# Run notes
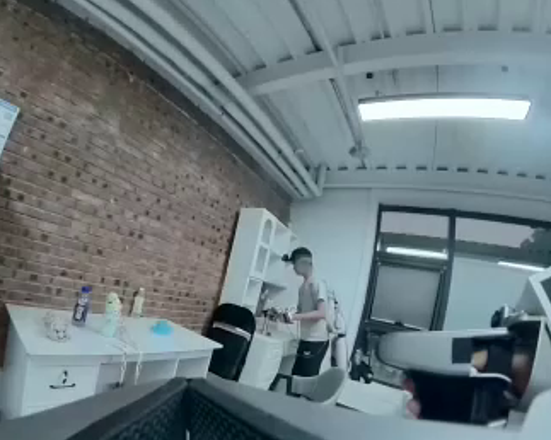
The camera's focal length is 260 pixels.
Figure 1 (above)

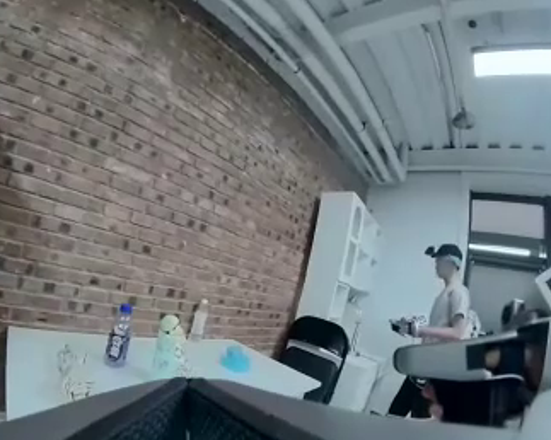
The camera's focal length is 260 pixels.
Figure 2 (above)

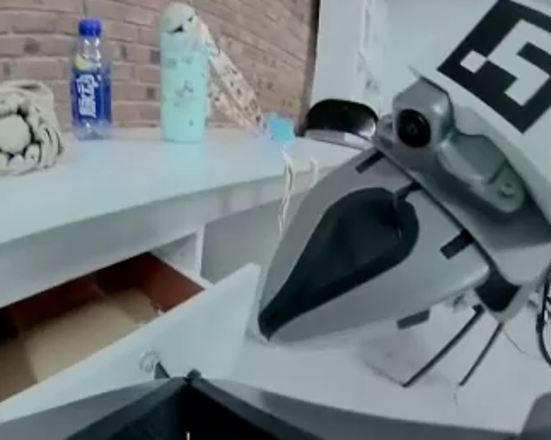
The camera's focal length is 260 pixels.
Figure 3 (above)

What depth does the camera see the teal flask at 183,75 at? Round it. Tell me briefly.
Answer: 35 centimetres or so.
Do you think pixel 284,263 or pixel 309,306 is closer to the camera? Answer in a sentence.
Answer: That's pixel 309,306.
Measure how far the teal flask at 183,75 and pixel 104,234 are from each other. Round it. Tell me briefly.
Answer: 29 centimetres or so.
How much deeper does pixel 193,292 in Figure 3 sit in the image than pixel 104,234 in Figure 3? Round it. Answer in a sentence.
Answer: Pixel 193,292 in Figure 3 is farther by 14 centimetres.
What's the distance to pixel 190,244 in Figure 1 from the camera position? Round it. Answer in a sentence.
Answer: It's roughly 202 centimetres from the lens.
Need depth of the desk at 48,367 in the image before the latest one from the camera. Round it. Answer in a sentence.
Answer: I'd estimate 43 centimetres.
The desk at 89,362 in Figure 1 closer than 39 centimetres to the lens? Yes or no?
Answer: No
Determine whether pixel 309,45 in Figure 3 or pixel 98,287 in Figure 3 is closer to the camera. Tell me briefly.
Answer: Closer: pixel 98,287 in Figure 3
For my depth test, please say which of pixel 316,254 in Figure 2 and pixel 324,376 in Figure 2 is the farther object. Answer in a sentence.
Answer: My answer is pixel 316,254 in Figure 2.
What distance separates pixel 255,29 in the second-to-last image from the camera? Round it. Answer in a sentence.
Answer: Pixel 255,29 in the second-to-last image sits about 137 centimetres away.
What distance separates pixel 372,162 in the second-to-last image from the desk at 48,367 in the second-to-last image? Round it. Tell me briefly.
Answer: 301 centimetres or so.
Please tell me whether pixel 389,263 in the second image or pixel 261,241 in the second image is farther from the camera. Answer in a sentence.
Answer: Pixel 389,263 in the second image is further.
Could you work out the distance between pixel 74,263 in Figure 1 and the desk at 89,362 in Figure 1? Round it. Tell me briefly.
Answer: Approximately 66 centimetres.
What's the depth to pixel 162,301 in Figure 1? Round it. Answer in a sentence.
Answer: I'd say 176 centimetres.
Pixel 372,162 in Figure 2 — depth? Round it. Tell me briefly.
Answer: Looks like 279 centimetres.
